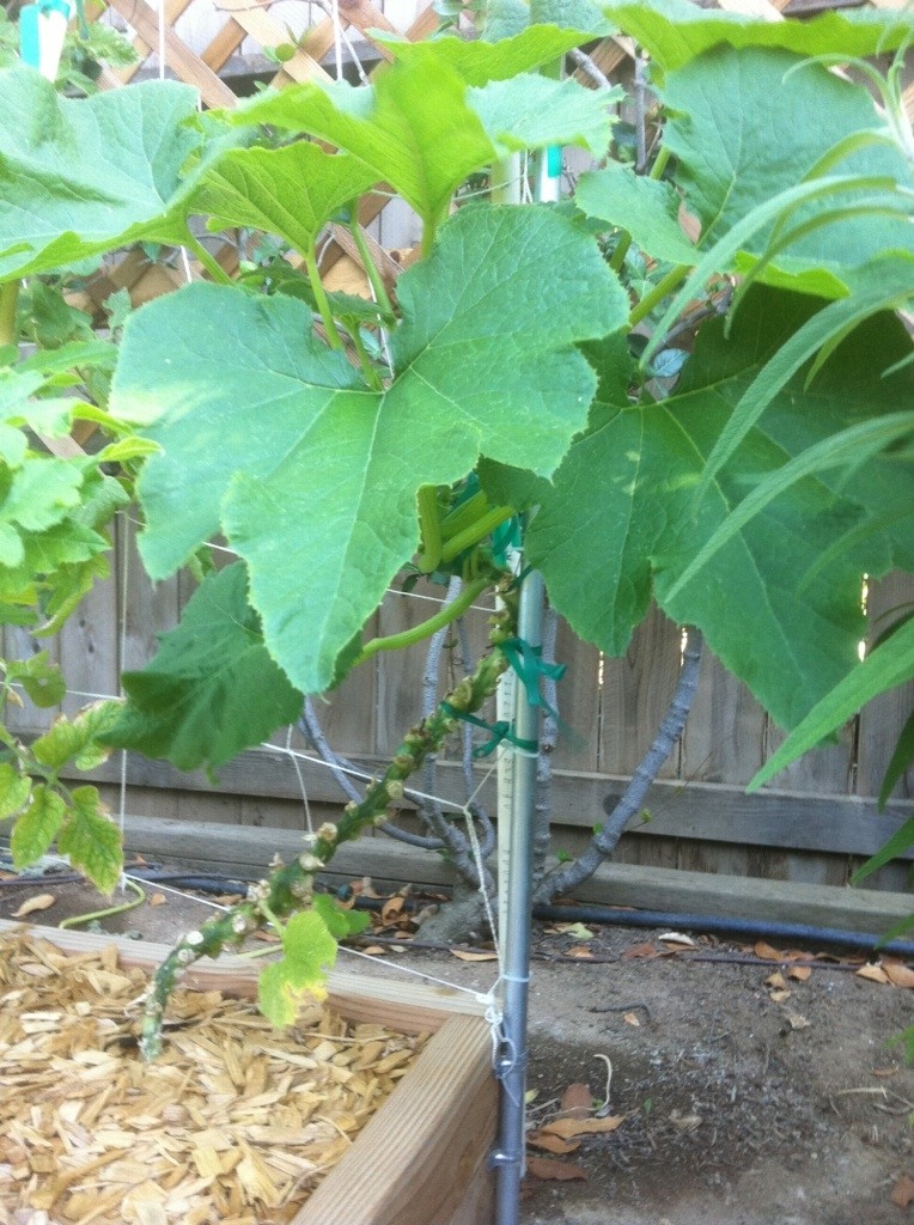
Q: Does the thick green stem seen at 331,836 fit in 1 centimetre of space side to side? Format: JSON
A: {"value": false}
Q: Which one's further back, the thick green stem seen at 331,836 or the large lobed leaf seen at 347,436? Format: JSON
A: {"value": "thick green stem"}
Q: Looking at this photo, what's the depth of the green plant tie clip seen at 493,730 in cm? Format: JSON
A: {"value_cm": 112.1}
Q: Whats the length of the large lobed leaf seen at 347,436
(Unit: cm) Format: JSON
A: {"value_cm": 32.6}
